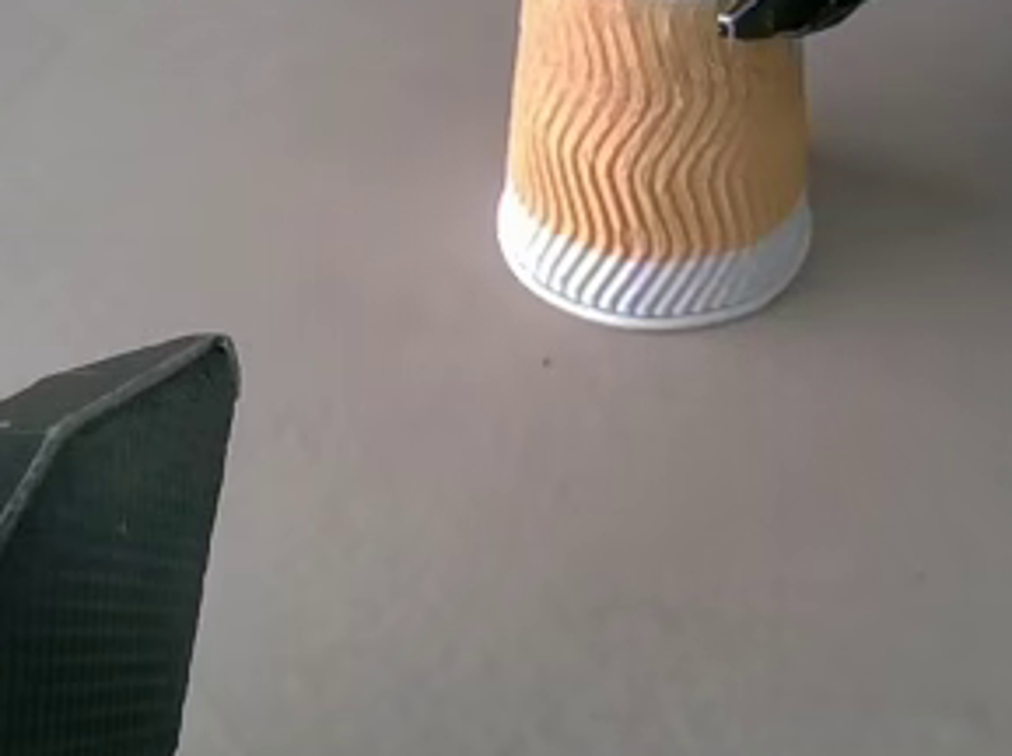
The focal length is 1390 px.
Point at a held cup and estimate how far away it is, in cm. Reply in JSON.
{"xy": [660, 99], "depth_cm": 26.5}
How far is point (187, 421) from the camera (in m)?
0.087
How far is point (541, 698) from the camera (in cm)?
24.4
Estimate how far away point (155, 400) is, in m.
0.082
